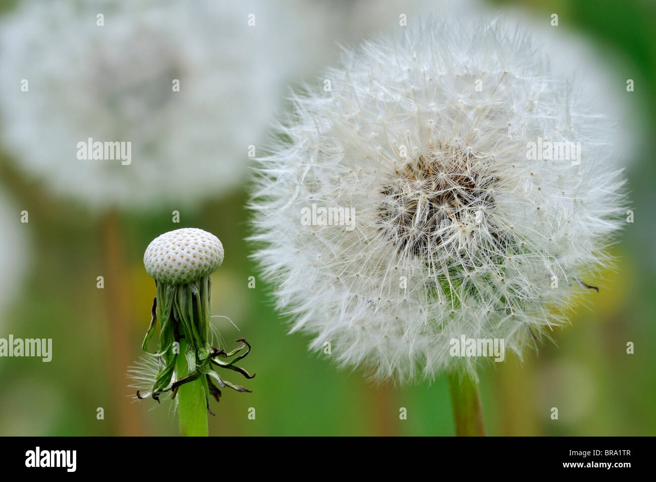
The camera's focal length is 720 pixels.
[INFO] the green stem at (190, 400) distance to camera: 3 inches
